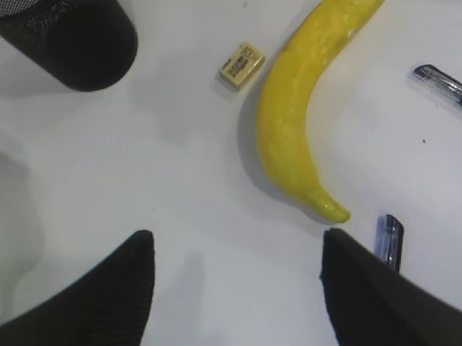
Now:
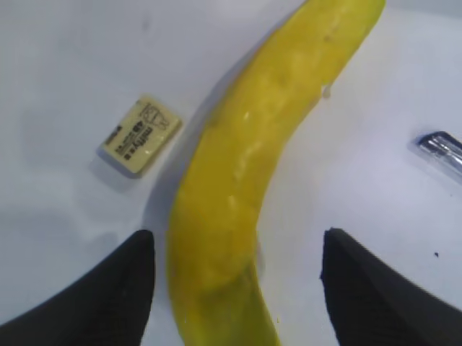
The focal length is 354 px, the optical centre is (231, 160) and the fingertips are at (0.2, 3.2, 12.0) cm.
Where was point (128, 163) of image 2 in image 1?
[233, 79]
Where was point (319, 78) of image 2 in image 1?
[347, 26]
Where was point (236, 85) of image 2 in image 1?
[299, 29]
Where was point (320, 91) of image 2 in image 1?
[348, 34]
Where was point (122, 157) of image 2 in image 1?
[230, 75]
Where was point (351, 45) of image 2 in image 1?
[367, 8]
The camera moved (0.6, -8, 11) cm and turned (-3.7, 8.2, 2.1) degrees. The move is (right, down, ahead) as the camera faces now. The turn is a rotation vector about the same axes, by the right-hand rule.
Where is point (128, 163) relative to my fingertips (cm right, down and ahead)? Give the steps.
Match in image 1: (233, 79)
Lens distortion: small
With the camera's turn undone = (233, 79) rotated by (3.7, -8.2, -2.1) degrees = (178, 54)
Shift in y = 54 − 163 = -109 px
Pixels from centre = 54 − 160 = -106 px
Depth = (focal length × move down − pixels from centre × move ahead) / shift = (354 × (-8) − (-106) × 11) / (-109) = (-2832 − (-1166)) / (-109) = -1666 / (-109) = 15.3 cm
Right of the camera = (x − centre x) × depth / focal length = (128 − 231) × 15.3 / 354 = -4.5 cm
Down from the camera = (y − centre y) × depth / focal length = (163 − 160) × 15.3 / 354 = 0.1 cm
Offset = (right, down, depth) − fingertips = (-4.5, 0.1, 15.3) − (0.2, 3.2, 12.0) = (-4.7, -3.1, 3.3) cm
Would the fingertips close on that exact spot? no
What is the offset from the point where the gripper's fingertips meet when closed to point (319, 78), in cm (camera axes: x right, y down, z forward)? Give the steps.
Match in image 1: (347, 26)
Lens distortion: small
With the camera's turn undone = (347, 26) rotated by (3.7, -8.2, -2.1) degrees = (290, 1)
Shift in y = 1 − 78 = -77 px
Pixels from centre = 1 − 160 = -159 px
Depth = (focal length × move down − pixels from centre × move ahead) / shift = (354 × (-8) − (-159) × 11) / (-77) = (-2832 − (-1749)) / (-77) = -1083 / (-77) = 14.1 cm
Right of the camera = (x − centre x) × depth / focal length = (319 − 231) × 14.1 / 354 = 3.5 cm
Down from the camera = (y − centre y) × depth / focal length = (78 − 160) × 14.1 / 354 = -3.3 cm
Offset = (right, down, depth) − fingertips = (3.5, -3.3, 14.1) − (0.2, 3.2, 12.0) = (3.3, -6.5, 2.1) cm
Would the fingertips close on that exact spot? no
